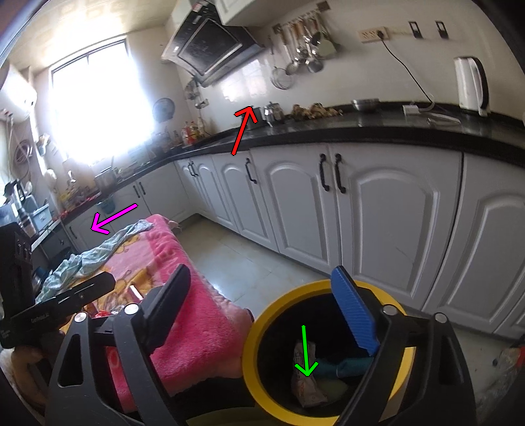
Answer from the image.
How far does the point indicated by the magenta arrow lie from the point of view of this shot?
1360mm.
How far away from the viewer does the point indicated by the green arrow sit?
326mm.
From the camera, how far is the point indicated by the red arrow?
1337mm.
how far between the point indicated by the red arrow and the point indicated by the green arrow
1528mm.
